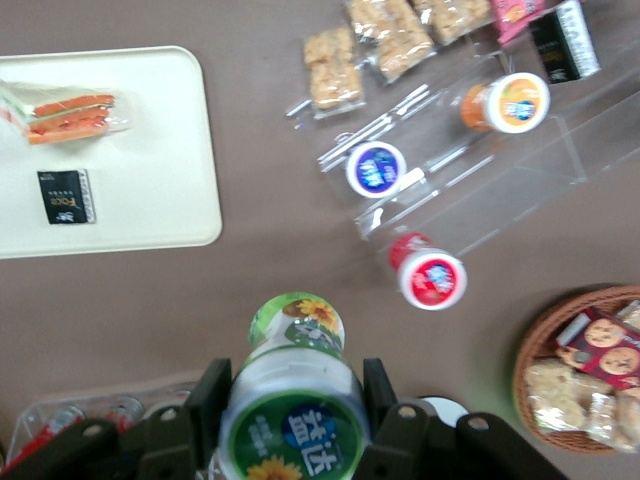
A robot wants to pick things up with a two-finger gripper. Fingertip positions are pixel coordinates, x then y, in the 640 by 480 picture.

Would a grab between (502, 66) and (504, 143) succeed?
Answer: Yes

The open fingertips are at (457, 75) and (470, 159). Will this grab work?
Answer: No

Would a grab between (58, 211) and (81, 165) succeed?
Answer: No

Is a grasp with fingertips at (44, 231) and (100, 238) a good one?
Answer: No

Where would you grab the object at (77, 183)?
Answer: [[51, 164], [78, 226]]

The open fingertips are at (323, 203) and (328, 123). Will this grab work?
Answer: No

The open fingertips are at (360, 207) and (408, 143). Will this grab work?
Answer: Yes

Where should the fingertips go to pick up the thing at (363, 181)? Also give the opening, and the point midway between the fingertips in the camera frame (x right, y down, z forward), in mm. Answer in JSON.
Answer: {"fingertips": [[352, 197], [391, 135]], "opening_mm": 75, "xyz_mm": [49, -76, 402]}

